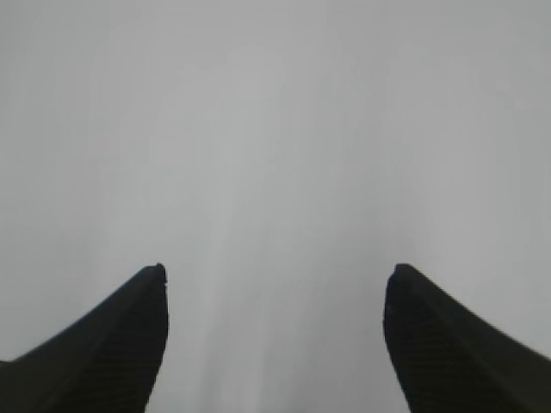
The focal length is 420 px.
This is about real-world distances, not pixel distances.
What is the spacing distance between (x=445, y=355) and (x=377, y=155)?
0.872ft

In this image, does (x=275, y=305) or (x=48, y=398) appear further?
(x=275, y=305)

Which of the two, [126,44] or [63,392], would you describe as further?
[126,44]

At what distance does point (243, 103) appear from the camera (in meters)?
0.365

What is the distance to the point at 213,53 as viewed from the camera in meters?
0.386

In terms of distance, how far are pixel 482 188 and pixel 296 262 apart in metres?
0.152

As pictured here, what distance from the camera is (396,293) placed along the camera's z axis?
0.356ft

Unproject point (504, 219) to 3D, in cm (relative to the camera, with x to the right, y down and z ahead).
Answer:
(16.6, 2.1, 31.2)

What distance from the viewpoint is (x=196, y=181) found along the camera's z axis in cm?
34.2

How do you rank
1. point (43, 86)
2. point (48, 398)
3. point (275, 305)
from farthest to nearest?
point (43, 86) → point (275, 305) → point (48, 398)

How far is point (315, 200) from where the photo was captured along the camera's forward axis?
1.078 ft

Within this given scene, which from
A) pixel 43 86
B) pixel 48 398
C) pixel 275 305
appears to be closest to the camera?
pixel 48 398

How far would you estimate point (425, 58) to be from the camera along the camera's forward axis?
14.42 inches

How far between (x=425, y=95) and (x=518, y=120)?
74 mm

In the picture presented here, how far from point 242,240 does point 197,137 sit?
0.324 ft

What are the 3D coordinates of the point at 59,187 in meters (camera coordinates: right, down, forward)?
(-0.178, -0.003, 0.349)

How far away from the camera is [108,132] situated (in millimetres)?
364

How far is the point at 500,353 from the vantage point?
0.244 ft

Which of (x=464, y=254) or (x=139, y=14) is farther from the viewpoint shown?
(x=139, y=14)

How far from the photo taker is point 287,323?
0.977ft

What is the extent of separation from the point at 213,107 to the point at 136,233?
12.4 centimetres

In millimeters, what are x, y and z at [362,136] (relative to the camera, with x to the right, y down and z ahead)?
(69, -44, 345)

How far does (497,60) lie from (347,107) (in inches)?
5.24
